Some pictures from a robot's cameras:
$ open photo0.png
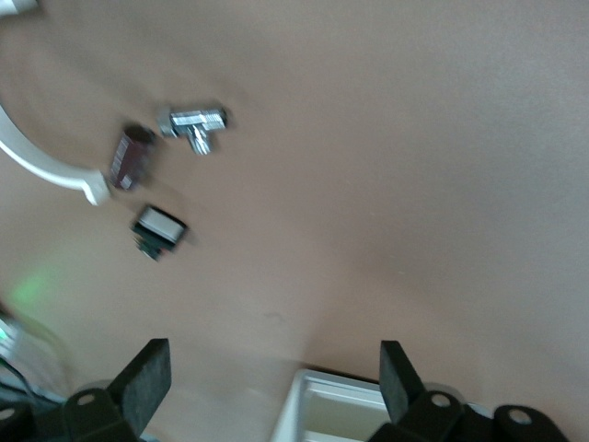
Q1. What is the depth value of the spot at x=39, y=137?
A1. 0.354 meters

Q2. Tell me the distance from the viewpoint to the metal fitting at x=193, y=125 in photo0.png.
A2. 0.306 meters

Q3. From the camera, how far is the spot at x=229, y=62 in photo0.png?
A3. 0.290 meters

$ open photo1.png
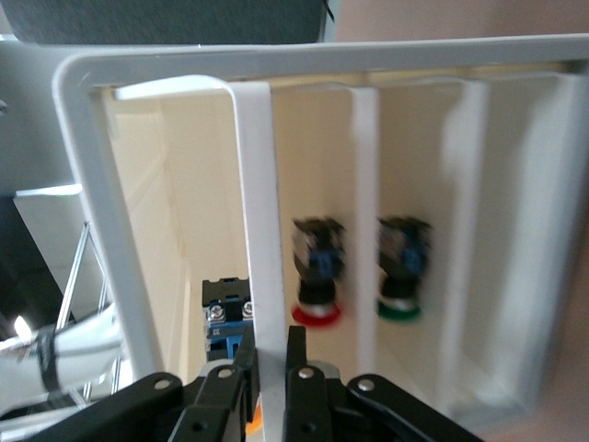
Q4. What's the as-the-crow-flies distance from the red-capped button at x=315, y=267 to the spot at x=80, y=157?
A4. 0.154 meters

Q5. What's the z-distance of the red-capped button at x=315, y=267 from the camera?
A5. 0.246 meters

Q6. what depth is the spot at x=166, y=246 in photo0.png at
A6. 0.373 meters

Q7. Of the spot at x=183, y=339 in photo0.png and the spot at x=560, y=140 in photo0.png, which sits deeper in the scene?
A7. the spot at x=183, y=339 in photo0.png

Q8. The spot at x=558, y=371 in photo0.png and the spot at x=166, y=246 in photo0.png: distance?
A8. 0.512 meters

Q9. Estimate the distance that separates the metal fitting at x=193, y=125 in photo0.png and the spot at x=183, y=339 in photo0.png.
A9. 0.342 meters

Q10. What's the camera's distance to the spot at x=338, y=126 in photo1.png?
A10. 0.206 meters

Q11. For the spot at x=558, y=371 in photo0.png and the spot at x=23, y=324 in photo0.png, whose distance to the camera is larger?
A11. the spot at x=23, y=324 in photo0.png

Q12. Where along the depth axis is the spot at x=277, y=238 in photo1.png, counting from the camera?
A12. 0.126 meters

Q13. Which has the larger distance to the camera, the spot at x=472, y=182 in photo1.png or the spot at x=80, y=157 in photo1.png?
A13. the spot at x=472, y=182 in photo1.png

